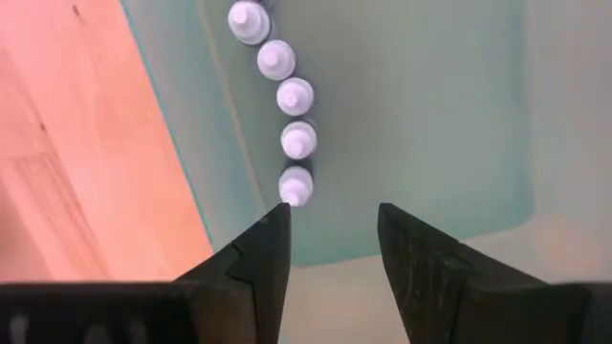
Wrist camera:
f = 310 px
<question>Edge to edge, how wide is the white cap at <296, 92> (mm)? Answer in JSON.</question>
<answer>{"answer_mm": 17}</answer>
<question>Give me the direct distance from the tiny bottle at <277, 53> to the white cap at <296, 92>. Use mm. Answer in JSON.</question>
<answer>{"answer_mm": 18}</answer>
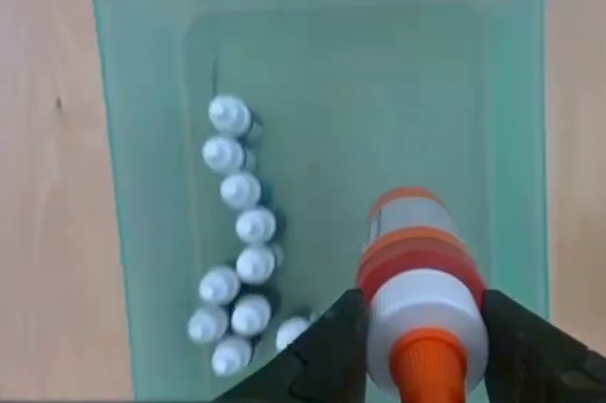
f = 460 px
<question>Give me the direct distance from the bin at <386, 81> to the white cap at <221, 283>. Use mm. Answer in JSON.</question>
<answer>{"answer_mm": 139}</answer>
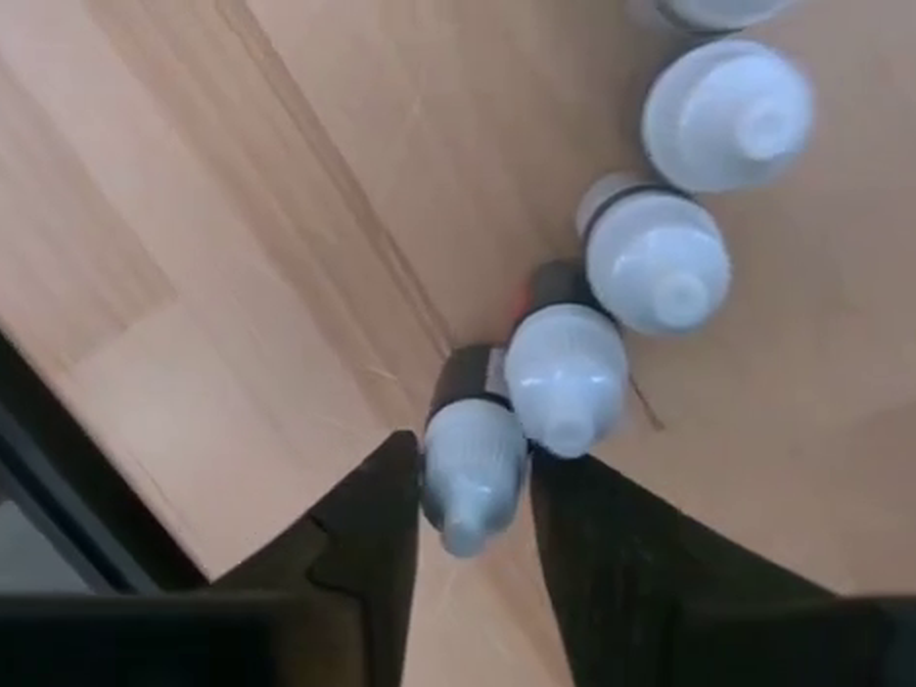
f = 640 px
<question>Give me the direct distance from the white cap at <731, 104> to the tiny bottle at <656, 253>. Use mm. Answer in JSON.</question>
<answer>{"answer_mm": 17}</answer>
